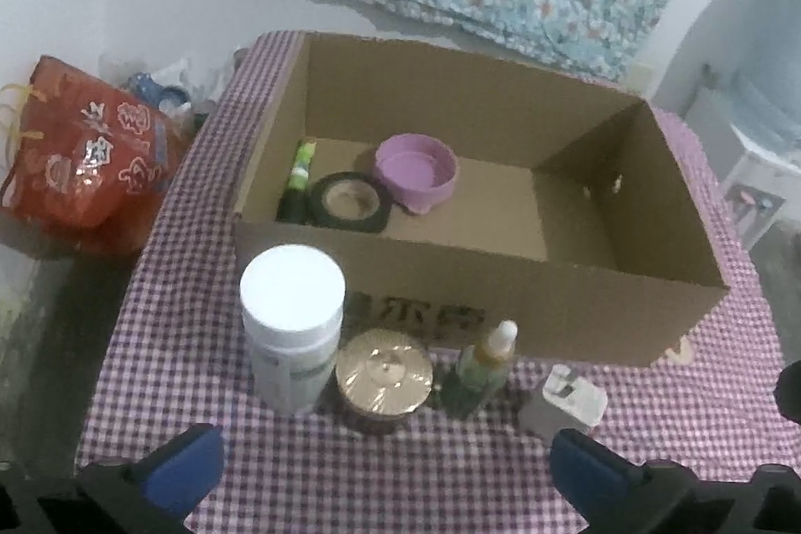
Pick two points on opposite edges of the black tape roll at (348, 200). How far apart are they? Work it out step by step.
Physical size ≈ 6.3 cm
Edges: (309, 195), (391, 206)
Size in the image = √((391 - 309)² + (206 - 195)²) = 83 px
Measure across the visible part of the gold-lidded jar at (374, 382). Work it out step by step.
Physical size ≈ 5.6 cm
Edges: (339, 392), (432, 366)
Size in the image = √((432 - 339)² + (392 - 366)²) = 97 px
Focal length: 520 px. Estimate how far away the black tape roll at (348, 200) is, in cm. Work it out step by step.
Distance = focal length × physical size / size in the image = 520 × 6.3 / 83 = 39.5 cm
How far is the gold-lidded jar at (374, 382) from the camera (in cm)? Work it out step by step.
Distance = focal length × physical size / size in the image = 520 × 5.6 / 97 = 30.0 cm
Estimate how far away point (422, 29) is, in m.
0.974
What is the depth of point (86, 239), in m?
0.750
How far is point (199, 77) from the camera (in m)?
1.041
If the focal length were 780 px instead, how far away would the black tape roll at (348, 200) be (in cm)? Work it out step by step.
Distance = focal length × physical size / size in the image = 780 × 6.3 / 83 = 59.2 cm
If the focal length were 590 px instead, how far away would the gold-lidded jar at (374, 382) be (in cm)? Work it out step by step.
Distance = focal length × physical size / size in the image = 590 × 5.6 / 97 = 34.1 cm
